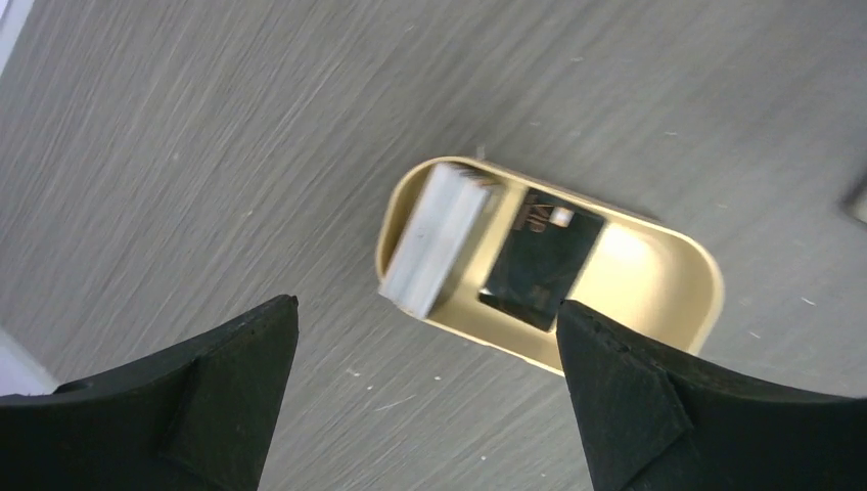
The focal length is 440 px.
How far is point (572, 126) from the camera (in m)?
0.270
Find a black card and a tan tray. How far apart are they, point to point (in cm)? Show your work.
Black card: pixel (555, 230), depth ≈ 28.0 cm
Tan tray: pixel (648, 281), depth ≈ 27.7 cm
Offset across the image ≈ 6.7 cm
Depth offset = 28.0 − 27.7 = 0.3 cm
Total distance = √(offset across the image² + depth offset²) = √(6.7² + 0.3²) = 6.7 cm
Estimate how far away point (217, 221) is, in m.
0.340
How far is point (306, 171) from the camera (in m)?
0.314
